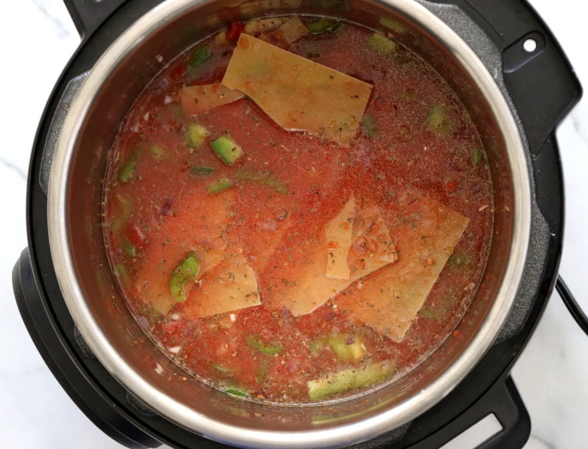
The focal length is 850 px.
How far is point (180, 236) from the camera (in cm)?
47.6
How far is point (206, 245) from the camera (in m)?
0.476
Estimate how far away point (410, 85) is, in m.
0.466
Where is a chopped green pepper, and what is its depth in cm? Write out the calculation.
Location: (348, 379)
Edge pixels: (308, 391), (394, 366)
Apparent size = √((394 - 308)² + (391 - 366)²) = 90 px
True size ≈ 5.0 cm
Distance from the camera = focal length × true size / apparent size = 850 × 5.0 / 90 = 47.2 cm
